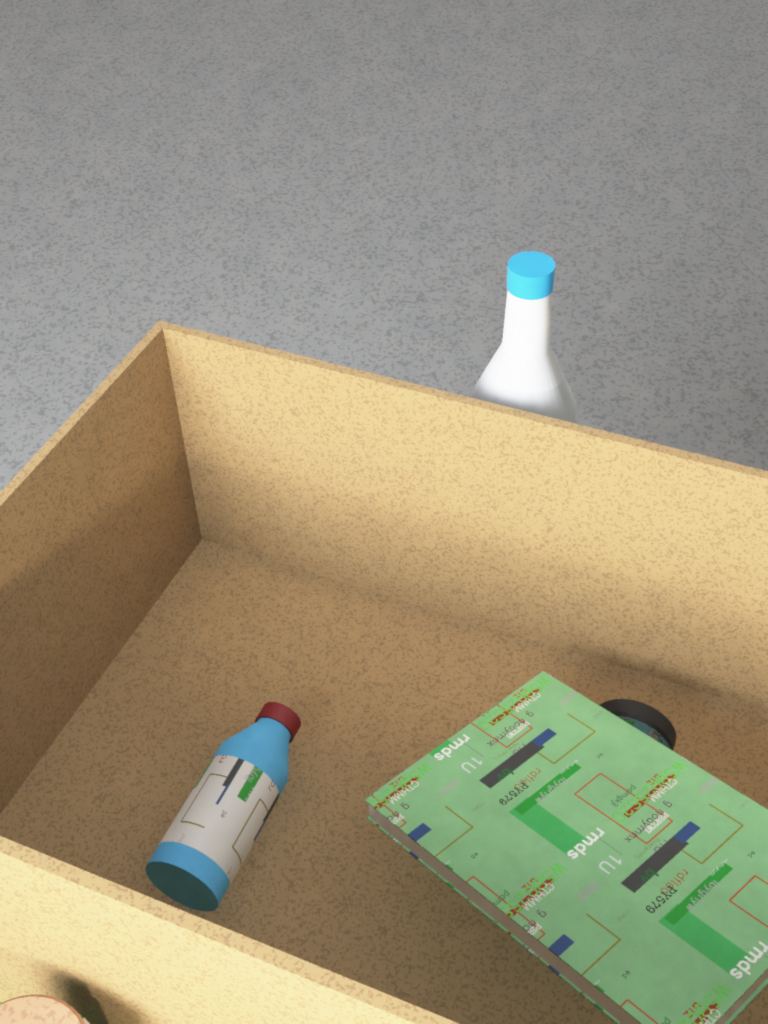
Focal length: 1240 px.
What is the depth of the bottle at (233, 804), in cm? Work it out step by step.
Actual size ≈ 5.1 cm
Edges: (196, 784), (264, 822)
Apparent size = sqrt((264 - 196)^2 + (822 - 784)^2) = 78 px
Depth = focal length * actual size / apparent size = 1240 * 5.1 / 78 = 81.1 cm
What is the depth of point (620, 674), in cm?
92.7
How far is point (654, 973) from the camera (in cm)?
65.6
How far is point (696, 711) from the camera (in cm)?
90.1
